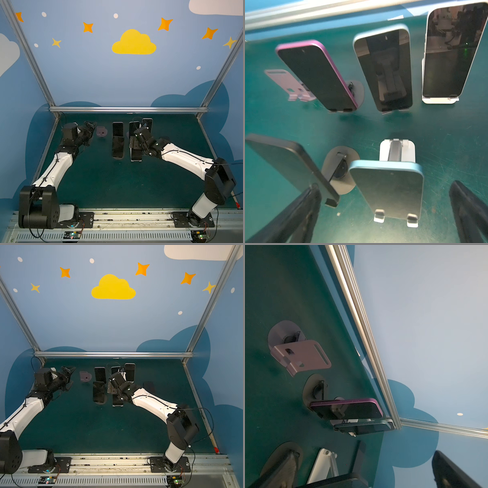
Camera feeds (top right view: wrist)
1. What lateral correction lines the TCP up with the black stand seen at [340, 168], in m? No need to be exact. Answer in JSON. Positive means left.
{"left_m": 0.08}
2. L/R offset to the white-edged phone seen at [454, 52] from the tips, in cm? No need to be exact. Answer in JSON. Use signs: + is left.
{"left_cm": -11}
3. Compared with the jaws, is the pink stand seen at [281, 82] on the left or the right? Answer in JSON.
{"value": "left"}
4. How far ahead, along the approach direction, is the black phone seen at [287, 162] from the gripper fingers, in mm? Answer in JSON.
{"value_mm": 50}
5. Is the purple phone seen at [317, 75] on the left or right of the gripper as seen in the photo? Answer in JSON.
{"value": "left"}
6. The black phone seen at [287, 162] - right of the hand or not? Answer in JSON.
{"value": false}
